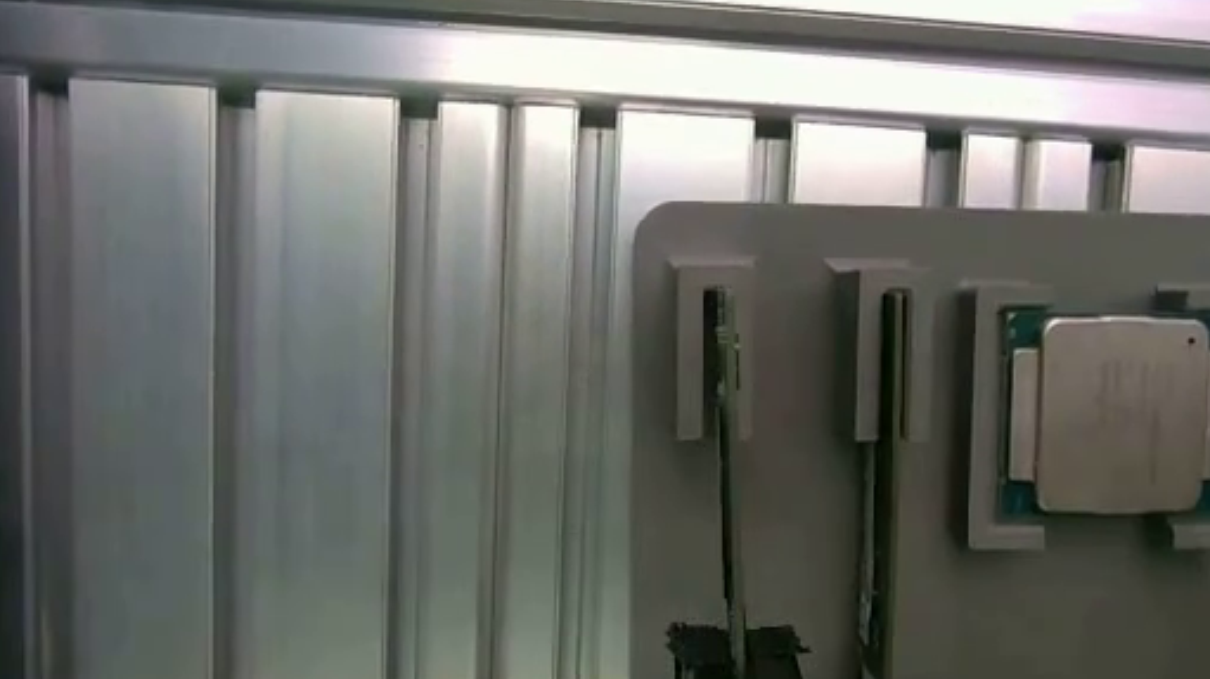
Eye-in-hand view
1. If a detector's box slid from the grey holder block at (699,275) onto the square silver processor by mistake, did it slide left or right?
right
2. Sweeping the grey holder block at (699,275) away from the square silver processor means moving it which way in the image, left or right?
left
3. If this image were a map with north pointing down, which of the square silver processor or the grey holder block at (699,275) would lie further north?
the square silver processor
